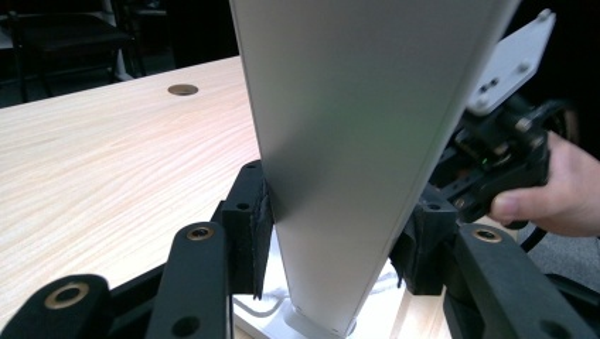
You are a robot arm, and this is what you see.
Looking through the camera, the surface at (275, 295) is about 21.5 cm away.
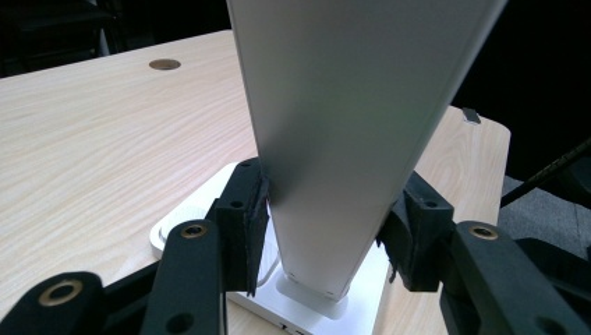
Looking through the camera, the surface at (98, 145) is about 31.5 cm away.
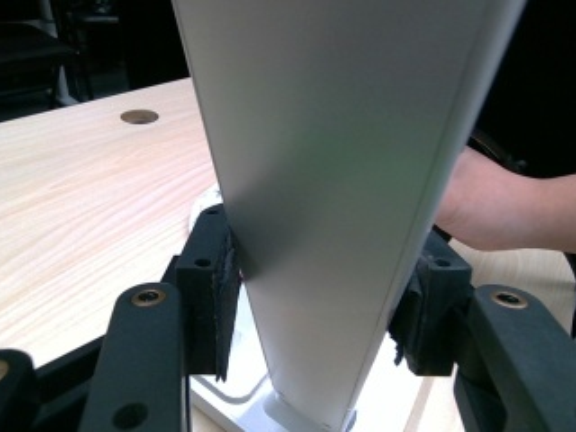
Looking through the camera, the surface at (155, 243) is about 31.8 cm away.
